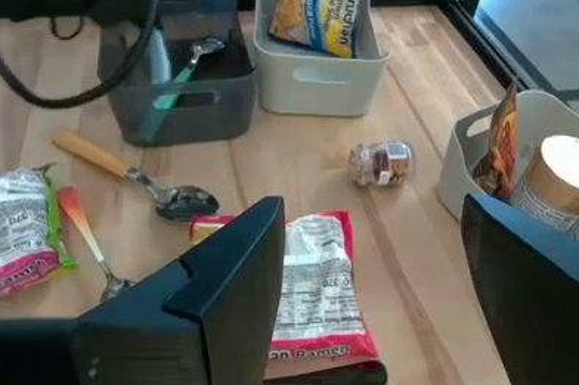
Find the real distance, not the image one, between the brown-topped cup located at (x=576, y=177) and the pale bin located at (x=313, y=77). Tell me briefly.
Around 25.9 cm, point to point.

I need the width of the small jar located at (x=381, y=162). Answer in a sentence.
It measures about 5.7 cm.

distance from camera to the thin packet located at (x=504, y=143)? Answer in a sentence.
I'd estimate 42.3 cm.

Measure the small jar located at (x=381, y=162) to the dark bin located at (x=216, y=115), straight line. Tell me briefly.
16.5 cm or so.

